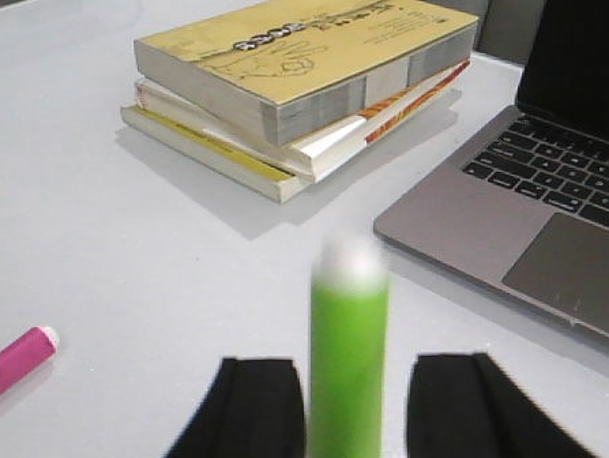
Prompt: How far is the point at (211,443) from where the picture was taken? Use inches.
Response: 3.5

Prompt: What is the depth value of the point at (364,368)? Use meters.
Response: 0.107

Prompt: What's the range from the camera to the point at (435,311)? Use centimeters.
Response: 35.6

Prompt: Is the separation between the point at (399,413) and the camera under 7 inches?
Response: Nope.

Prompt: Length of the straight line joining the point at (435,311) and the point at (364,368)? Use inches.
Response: 10.1

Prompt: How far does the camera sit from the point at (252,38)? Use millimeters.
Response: 472

